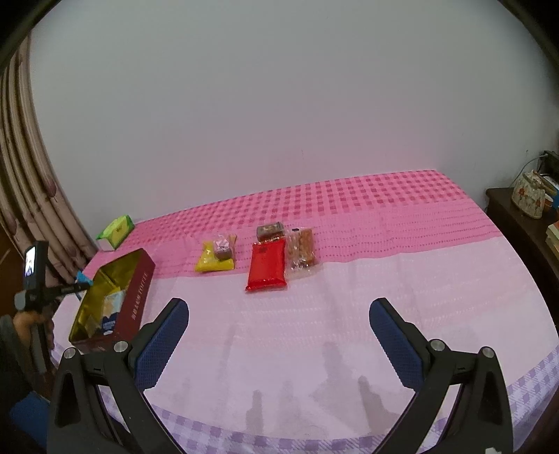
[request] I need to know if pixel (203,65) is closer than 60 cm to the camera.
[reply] yes
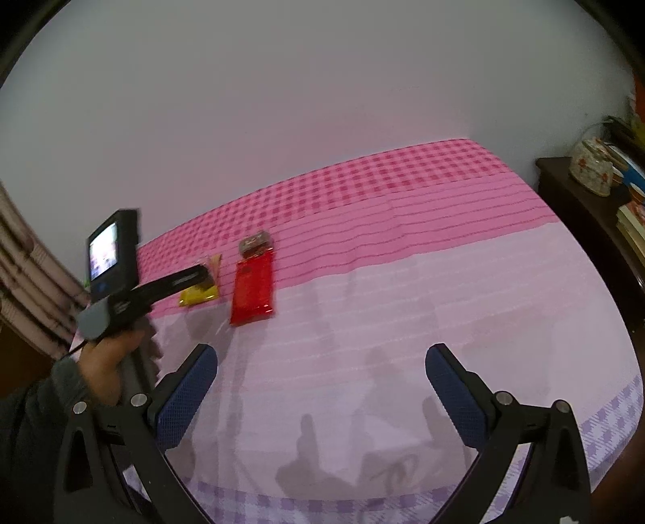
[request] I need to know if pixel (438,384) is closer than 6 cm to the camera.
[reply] no
